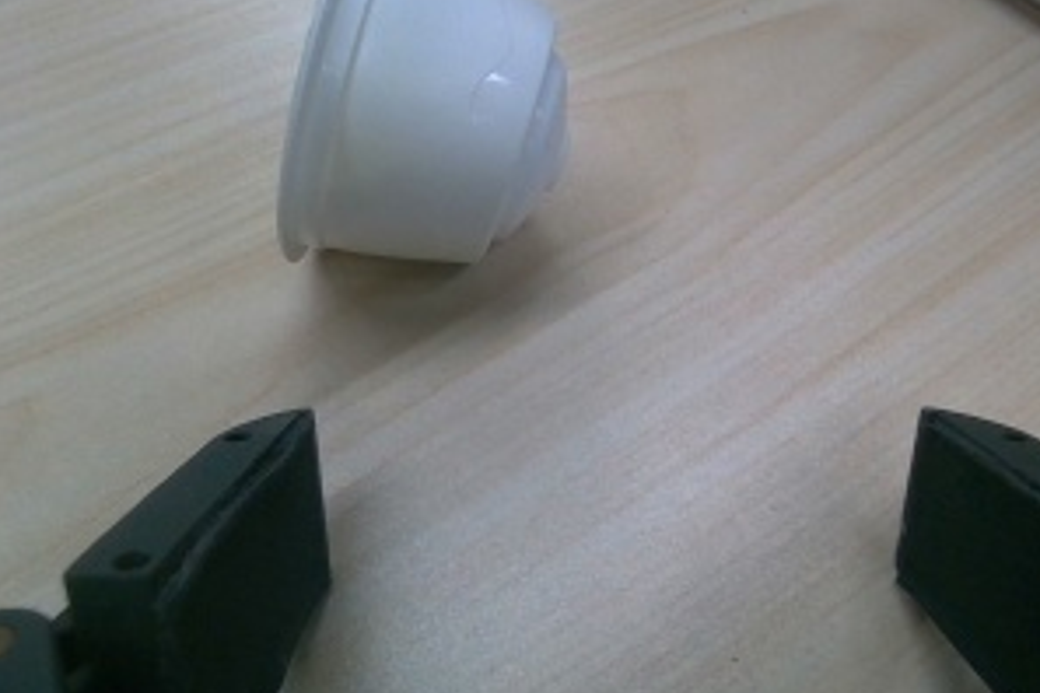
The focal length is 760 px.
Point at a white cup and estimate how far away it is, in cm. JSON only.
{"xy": [418, 117], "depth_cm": 9.8}
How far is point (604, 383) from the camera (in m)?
0.120
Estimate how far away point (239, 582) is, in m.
0.072
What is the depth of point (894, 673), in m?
0.099
